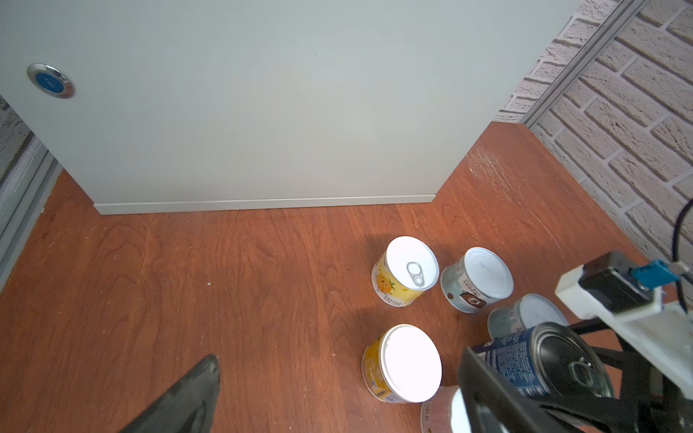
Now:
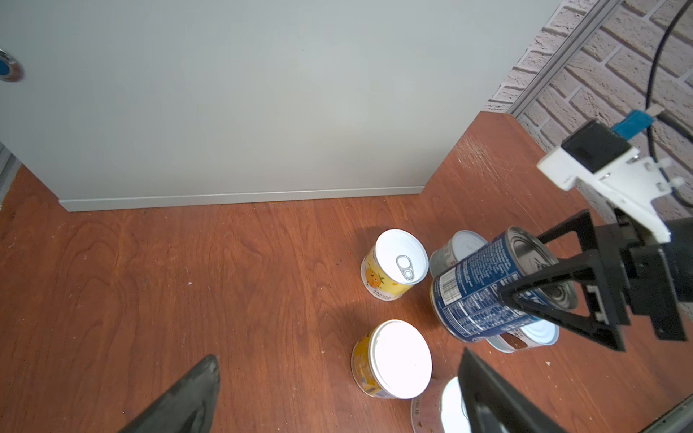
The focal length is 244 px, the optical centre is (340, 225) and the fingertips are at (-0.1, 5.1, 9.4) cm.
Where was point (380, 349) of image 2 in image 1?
[390, 352]
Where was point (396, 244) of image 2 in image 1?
[406, 251]
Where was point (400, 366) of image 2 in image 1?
[410, 370]
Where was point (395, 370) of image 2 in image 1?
[405, 374]
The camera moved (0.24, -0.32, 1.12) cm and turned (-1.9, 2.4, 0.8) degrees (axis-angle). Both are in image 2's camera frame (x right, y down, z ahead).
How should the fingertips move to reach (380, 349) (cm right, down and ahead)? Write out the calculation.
In image 1: (390, 352)
Lens distortion: small
Without the rotation = (390, 352) rotated by (1.9, -2.4, -0.8) degrees = (380, 340)
Parallax in y = 340 - 349 = -9 px, too small to triangulate
Depth by eye ~ 24.1 cm
Right of the camera ~ 3.9 cm
Down from the camera ~ 11.4 cm
Offset = (right, down, depth) - fingertips = (3.9, 11.4, 24.1) - (-0.1, 5.1, 9.4) = (4.0, 6.3, 14.7) cm
Is that point where the fingertips would close? no
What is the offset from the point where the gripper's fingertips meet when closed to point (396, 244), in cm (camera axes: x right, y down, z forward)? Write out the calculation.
In image 1: (406, 251)
Lens distortion: small
Without the rotation = (406, 251) rotated by (1.9, -2.4, -0.8) degrees = (395, 242)
Parallax in y = 242 - 244 = -2 px, too small to triangulate
Depth by eye ~ 32.9 cm
Right of the camera ~ 7.5 cm
Down from the camera ~ 2.4 cm
Offset = (right, down, depth) - fingertips = (7.5, 2.4, 32.9) - (-0.1, 5.1, 9.4) = (7.6, -2.7, 23.5) cm
Is that point where the fingertips would close? no
